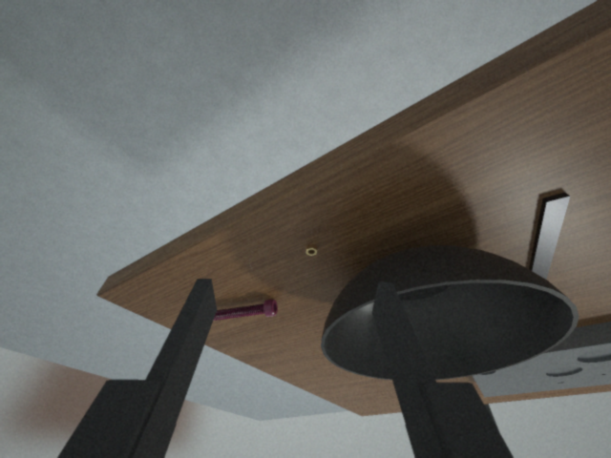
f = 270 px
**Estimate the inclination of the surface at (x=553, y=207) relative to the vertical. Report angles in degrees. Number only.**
90

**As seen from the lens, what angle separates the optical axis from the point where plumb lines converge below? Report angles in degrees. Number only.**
45

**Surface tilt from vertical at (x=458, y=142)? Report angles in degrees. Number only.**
90

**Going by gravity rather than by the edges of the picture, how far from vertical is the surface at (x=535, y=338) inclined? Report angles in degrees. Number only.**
13

